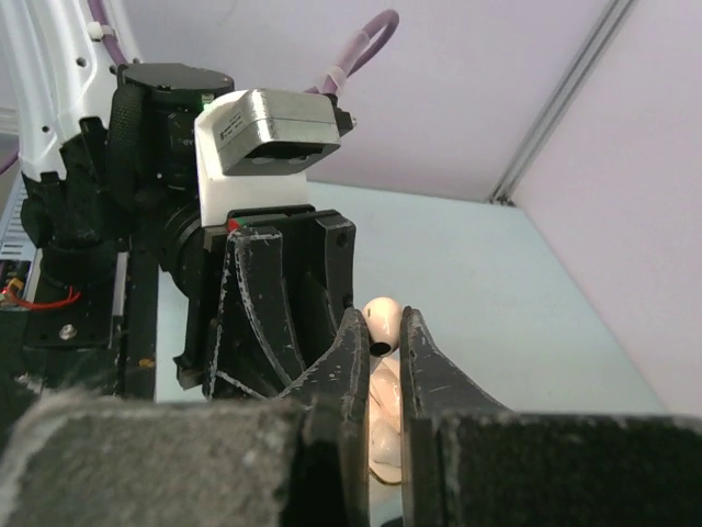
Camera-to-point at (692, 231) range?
655 mm
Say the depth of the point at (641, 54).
738 mm
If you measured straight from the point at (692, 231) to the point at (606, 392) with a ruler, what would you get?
271 mm
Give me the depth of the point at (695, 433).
31 mm
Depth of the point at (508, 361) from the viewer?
652 mm
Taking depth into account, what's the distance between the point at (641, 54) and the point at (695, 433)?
914 mm
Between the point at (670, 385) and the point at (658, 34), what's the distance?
555 mm
